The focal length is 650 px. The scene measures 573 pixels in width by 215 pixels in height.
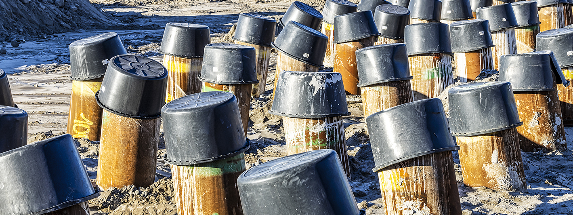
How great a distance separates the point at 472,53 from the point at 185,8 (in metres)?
13.0

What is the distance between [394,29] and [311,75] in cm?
330

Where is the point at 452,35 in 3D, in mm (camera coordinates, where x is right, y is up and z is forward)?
(1765, 762, 6849)

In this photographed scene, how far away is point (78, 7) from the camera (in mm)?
15387

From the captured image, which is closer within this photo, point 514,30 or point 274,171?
point 274,171

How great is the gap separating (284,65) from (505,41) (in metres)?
2.88

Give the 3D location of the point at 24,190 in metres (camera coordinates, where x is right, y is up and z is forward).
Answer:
(-1.20, -0.38, 3.06)

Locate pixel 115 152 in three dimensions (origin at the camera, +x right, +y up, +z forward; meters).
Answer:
(-1.16, -0.30, 4.48)

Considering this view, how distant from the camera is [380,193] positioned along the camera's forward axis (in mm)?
4467

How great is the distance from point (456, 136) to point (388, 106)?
117cm

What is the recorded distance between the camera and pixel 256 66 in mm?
6285

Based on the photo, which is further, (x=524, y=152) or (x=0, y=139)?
(x=524, y=152)

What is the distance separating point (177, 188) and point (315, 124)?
119 centimetres

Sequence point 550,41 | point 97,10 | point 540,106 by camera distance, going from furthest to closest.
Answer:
point 97,10, point 550,41, point 540,106

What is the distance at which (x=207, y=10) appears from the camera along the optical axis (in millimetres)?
17822

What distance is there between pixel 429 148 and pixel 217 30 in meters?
10.8

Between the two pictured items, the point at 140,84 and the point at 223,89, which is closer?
the point at 140,84

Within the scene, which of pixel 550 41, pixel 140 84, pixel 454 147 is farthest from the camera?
pixel 550 41

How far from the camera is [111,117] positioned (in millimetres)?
4468

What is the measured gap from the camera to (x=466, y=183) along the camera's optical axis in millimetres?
4411

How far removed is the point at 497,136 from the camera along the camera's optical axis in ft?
13.8

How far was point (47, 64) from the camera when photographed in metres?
10.2

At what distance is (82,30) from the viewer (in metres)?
14.5
